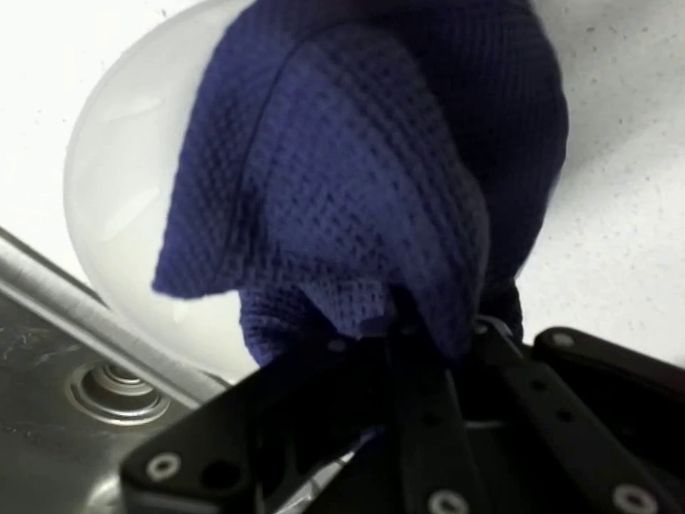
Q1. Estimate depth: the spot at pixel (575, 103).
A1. Approx. 10.7in

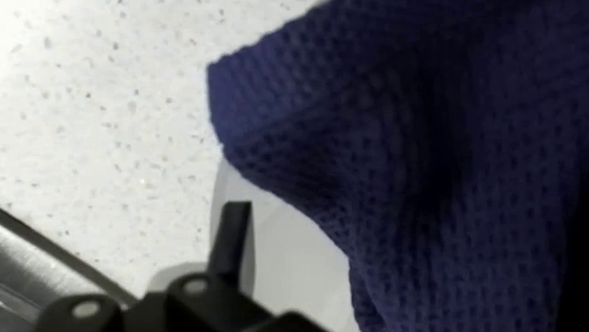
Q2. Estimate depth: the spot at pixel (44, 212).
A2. Approx. 9.7in

